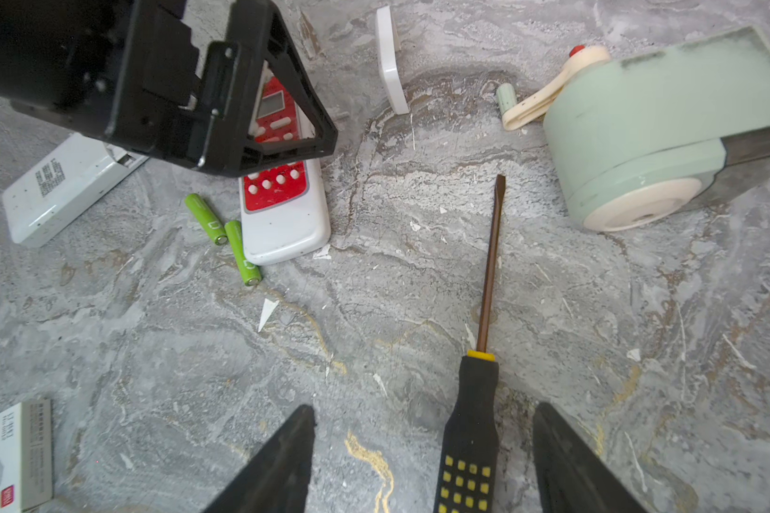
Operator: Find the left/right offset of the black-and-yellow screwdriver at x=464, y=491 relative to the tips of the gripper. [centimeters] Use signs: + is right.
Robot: 1.9
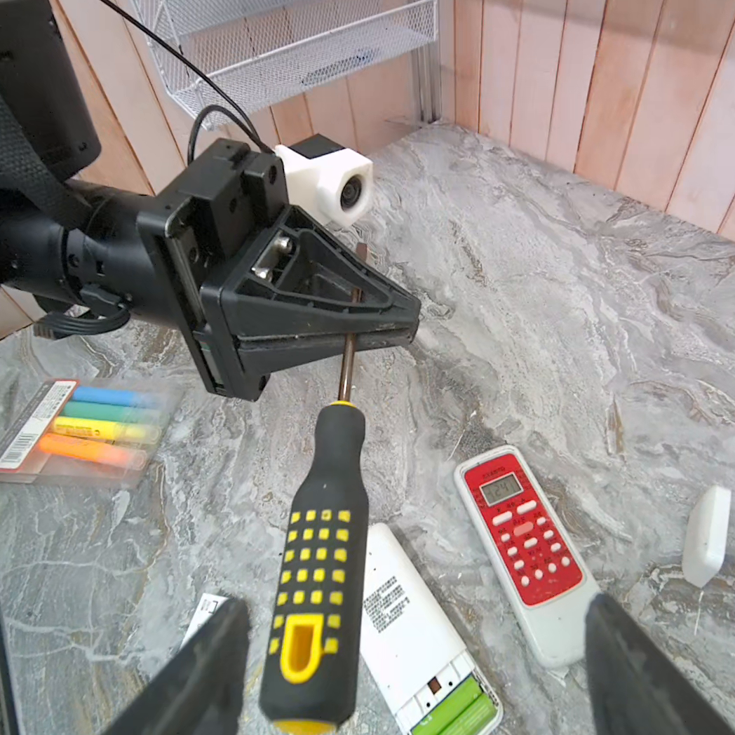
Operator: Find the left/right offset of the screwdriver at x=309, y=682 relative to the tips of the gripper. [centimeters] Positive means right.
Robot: -2.2
